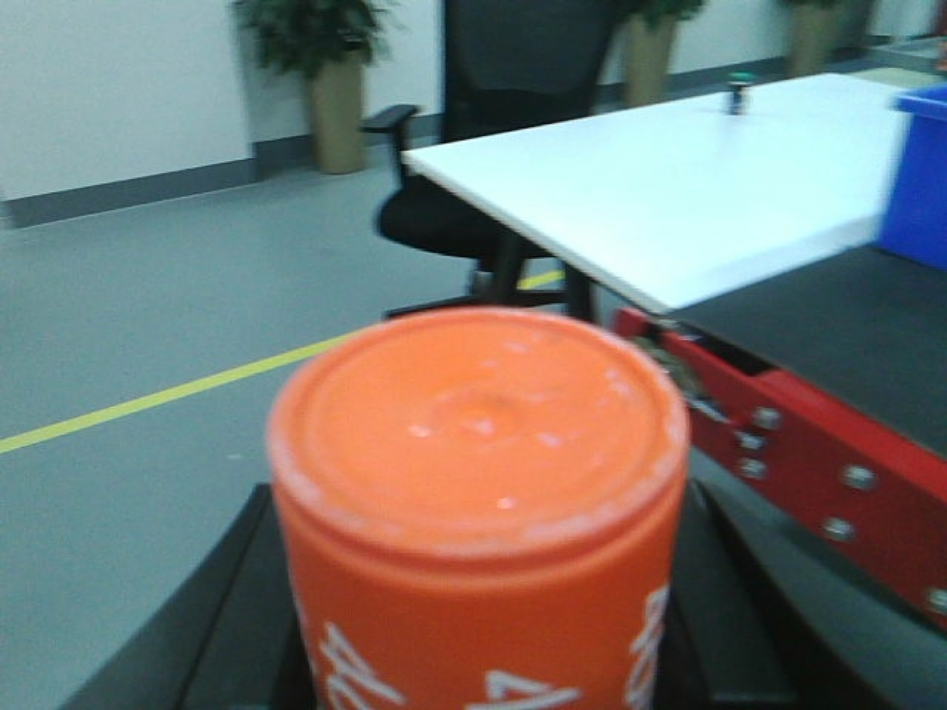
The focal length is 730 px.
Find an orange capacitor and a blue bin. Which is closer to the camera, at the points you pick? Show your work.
Orange capacitor: pixel (481, 475), depth ≈ 7.7 cm
Blue bin: pixel (921, 169), depth ≈ 79.4 cm
Compare the depths: 7.7 < 79.4
Answer: orange capacitor
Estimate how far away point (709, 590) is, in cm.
10.3
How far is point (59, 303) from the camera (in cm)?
278.4
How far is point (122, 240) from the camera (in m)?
3.259
